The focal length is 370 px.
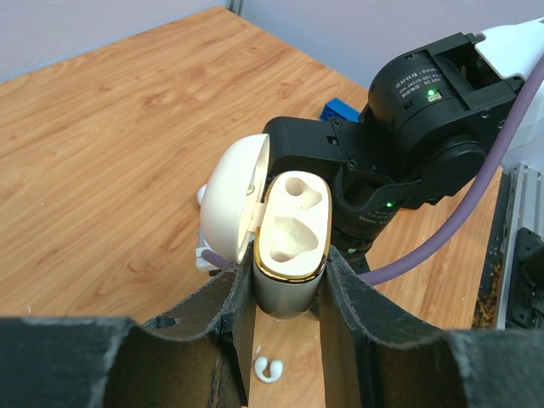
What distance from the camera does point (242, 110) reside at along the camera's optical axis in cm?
61.6

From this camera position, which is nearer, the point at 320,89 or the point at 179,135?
the point at 179,135

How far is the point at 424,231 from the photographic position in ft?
1.775

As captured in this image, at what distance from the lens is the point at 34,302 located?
35.7cm

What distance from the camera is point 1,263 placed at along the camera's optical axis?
0.373 meters

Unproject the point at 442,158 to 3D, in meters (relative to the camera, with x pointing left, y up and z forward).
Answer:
(-0.093, 0.025, 0.196)

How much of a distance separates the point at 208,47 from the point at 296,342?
57.4cm

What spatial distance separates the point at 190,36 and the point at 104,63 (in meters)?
0.189

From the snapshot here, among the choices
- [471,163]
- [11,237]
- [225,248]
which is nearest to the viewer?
[225,248]

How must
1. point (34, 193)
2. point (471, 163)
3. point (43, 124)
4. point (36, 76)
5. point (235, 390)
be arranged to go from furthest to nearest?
point (36, 76)
point (43, 124)
point (34, 193)
point (471, 163)
point (235, 390)

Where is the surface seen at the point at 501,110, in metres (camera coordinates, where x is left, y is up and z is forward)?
(-0.122, 0.050, 0.189)

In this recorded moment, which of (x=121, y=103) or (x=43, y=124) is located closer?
(x=43, y=124)

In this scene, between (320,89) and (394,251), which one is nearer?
(394,251)

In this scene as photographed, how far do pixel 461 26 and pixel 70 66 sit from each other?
0.673m

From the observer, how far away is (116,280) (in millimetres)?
388

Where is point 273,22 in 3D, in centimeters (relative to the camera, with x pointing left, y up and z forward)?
(-0.4, 42.1, 85.4)

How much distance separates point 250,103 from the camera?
63.5 centimetres

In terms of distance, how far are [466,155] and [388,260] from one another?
318 mm

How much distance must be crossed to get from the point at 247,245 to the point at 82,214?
1.227ft

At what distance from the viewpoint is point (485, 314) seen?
0.482m

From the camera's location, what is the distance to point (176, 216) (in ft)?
1.495

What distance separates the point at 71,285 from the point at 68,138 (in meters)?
0.214

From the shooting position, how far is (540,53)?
7.64 inches
